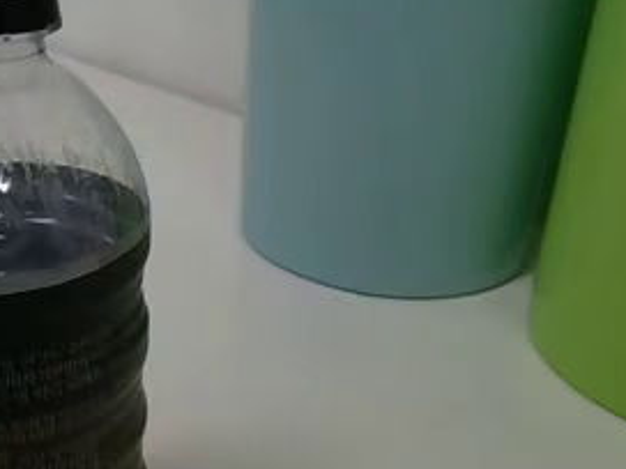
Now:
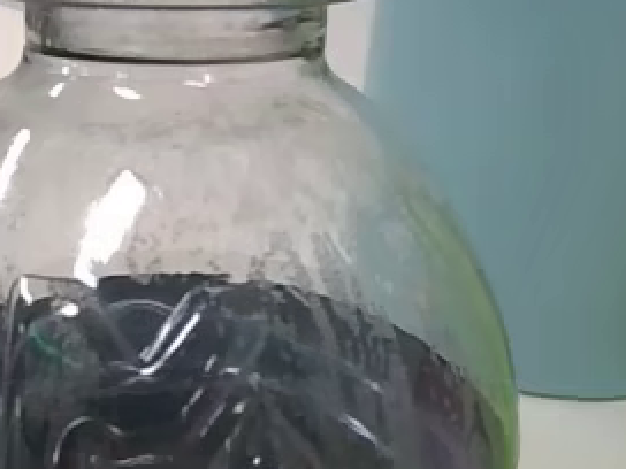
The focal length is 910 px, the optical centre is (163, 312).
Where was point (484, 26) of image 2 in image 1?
[320, 15]
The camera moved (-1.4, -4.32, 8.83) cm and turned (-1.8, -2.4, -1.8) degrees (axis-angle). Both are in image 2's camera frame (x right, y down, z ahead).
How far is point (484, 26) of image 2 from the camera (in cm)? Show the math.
In image 1: (320, 15)
Lens distortion: small
With the camera's turn undone = (320, 15) rotated by (1.8, 2.4, 1.8) degrees = (371, -14)
Disparity in x = 371 - 484 = -113 px
Pixels from centre = 371 - 163 = 208 px
Depth = (focal length * move right - pixels from centre * move ahead) / disparity = (910 * (-1.4) - 208 * 8.83) / (-113) = (-1274 - 1836.64) / (-113) = -3110.64 / (-113) = 27.5 cm
